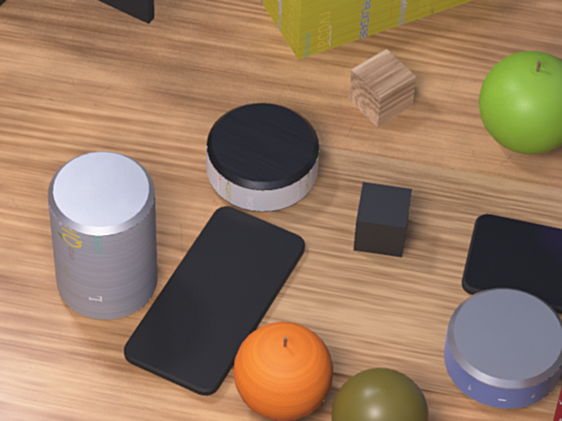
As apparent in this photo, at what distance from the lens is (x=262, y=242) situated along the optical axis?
4.913 ft

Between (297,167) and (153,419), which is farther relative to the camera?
(297,167)

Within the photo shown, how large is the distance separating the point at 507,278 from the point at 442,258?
5.2 centimetres

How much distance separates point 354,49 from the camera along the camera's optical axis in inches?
64.20

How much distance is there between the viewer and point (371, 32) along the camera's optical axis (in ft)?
5.372

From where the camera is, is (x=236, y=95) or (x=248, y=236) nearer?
(x=248, y=236)

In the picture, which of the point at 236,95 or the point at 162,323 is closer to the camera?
the point at 162,323

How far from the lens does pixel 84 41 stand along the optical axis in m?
1.627

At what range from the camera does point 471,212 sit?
5.021ft

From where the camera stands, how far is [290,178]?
150.2 cm

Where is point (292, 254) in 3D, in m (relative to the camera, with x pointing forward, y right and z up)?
(1.491, 0.009, -0.033)

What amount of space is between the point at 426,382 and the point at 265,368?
13.2cm

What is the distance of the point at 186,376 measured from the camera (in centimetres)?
142.4

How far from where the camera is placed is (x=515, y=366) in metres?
1.405

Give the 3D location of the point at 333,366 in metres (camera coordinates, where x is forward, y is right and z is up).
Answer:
(1.399, 0.036, -0.108)

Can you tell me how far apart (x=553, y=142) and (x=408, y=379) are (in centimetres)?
25.9

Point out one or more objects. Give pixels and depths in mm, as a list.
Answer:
- phone [214, 300]: 1464 mm
- cube [382, 88]: 1559 mm

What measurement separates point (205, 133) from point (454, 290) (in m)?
0.237
